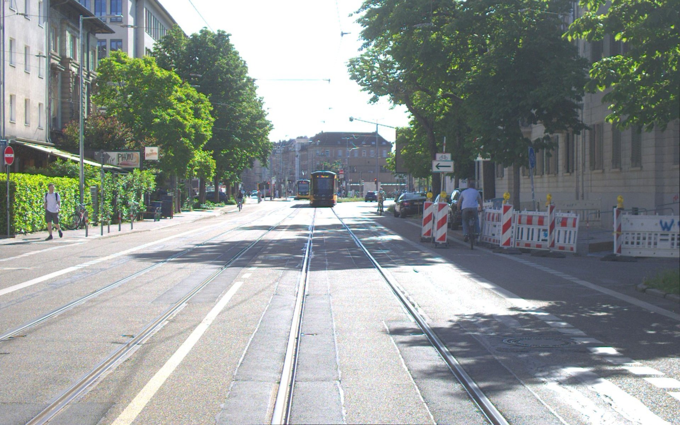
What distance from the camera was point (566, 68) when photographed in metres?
35.2

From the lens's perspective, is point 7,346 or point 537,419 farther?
point 7,346

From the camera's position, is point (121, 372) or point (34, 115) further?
point (34, 115)

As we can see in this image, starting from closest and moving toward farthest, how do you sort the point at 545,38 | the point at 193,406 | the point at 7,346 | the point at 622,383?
the point at 193,406
the point at 622,383
the point at 7,346
the point at 545,38

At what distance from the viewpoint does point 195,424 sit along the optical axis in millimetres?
7971

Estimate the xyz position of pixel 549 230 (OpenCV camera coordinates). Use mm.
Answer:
(6050, 636, 34596)

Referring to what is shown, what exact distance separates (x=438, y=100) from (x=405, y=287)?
32760mm

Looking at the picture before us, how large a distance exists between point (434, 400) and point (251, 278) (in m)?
11.6

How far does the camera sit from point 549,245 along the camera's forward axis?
31832mm

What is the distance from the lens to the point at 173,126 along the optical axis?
74.9m

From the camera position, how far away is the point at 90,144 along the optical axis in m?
70.7

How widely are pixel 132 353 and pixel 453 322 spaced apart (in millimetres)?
4041

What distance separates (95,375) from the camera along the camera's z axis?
10.2 metres

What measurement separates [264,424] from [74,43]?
229 ft

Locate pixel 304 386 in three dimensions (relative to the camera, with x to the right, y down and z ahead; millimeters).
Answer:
(-264, 1403, 9600)

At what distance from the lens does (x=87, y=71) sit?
3090 inches

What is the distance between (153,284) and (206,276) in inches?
65.7

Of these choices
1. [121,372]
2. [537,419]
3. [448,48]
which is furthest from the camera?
[448,48]

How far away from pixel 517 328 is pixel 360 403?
16.7 feet

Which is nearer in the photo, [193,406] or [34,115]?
[193,406]

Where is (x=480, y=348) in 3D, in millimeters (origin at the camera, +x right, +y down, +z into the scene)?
(1399, 1367, 11923)

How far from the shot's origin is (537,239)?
3460cm

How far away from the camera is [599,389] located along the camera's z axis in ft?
30.9
